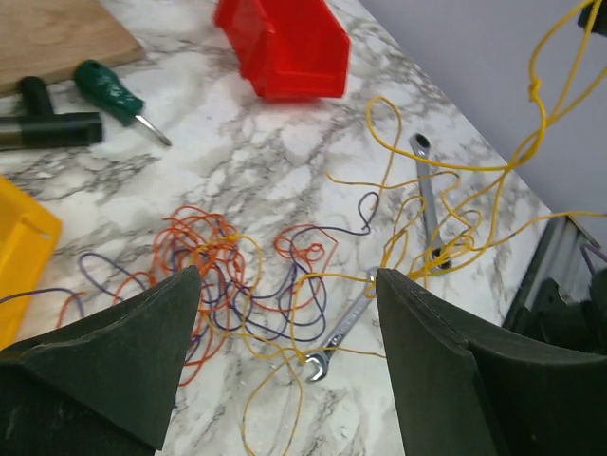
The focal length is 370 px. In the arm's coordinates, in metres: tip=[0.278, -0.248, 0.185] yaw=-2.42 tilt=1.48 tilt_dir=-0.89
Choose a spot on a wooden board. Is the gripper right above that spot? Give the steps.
Wooden board: pixel (47, 35)
Where the gripper would land: (198, 371)
Gap right in the image ≈ -0.186 m
Gap up in the image ≈ 0.267 m
Image right, in the arm's axes = (cos(yaw), sin(yaw)) = (cos(-2.42), sin(-2.42)) = (-0.751, -0.661)
Image up, in the arm's axes = (-sin(yaw), cos(yaw)) = (0.661, -0.751)
Move = gap right · image right + gap up · image up = -0.186 · (-0.751, -0.661) + 0.267 · (0.661, -0.751) = (0.316, -0.078) m
New position = tip + move = (0.278, -0.248) + (0.316, -0.078) = (0.594, -0.326) m
Distance to move = √(0.316² + (-0.078)²) = 0.325 m
Lined up (within 0.02 m)? 0.325 ≥ 0.02, so no
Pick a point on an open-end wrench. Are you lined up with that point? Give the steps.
Open-end wrench: pixel (319, 358)
Where the gripper would land: (198, 371)
Gap right in the image ≈ 0.101 m
Gap up in the image ≈ 0.022 m
Image right, in the arm's axes = (cos(yaw), sin(yaw)) = (cos(-2.42), sin(-2.42)) = (-0.751, -0.661)
Image up, in the arm's axes = (-sin(yaw), cos(yaw)) = (0.661, -0.751)
Move = gap right · image right + gap up · image up = 0.101 · (-0.751, -0.661) + 0.022 · (0.661, -0.751) = (-0.061, -0.083) m
New position = tip + move = (0.278, -0.248) + (-0.061, -0.083) = (0.217, -0.331) m
Distance to move = √((-0.061)² + (-0.083)²) = 0.103 m
Lined up (within 0.02 m)? 0.103 ≥ 0.02, so no
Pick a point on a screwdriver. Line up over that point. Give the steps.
Screwdriver: pixel (98, 83)
Where the gripper would land: (198, 371)
Gap right in the image ≈ -0.131 m
Gap up in the image ≈ 0.216 m
Image right, in the arm's axes = (cos(yaw), sin(yaw)) = (cos(-2.42), sin(-2.42)) = (-0.751, -0.661)
Image up, in the arm's axes = (-sin(yaw), cos(yaw)) = (0.661, -0.751)
Move = gap right · image right + gap up · image up = -0.131 · (-0.751, -0.661) + 0.216 · (0.661, -0.751) = (0.241, -0.076) m
New position = tip + move = (0.278, -0.248) + (0.241, -0.076) = (0.519, -0.324) m
Distance to move = √(0.241² + (-0.076)²) = 0.253 m
Lined up already (within 0.02 m)? 0.253 ≥ 0.02, so no
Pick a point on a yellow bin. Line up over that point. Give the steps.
Yellow bin: pixel (30, 230)
Where the gripper would land: (198, 371)
Gap right in the image ≈ -0.124 m
Gap up in the image ≈ 0.061 m
Image right, in the arm's axes = (cos(yaw), sin(yaw)) = (cos(-2.42), sin(-2.42)) = (-0.751, -0.661)
Image up, in the arm's axes = (-sin(yaw), cos(yaw)) = (0.661, -0.751)
Move = gap right · image right + gap up · image up = -0.124 · (-0.751, -0.661) + 0.061 · (0.661, -0.751) = (0.133, 0.036) m
New position = tip + move = (0.278, -0.248) + (0.133, 0.036) = (0.411, -0.212) m
Distance to move = √(0.133² + 0.036²) = 0.138 m
Lined up already (within 0.02 m)? 0.138 ≥ 0.02, so no
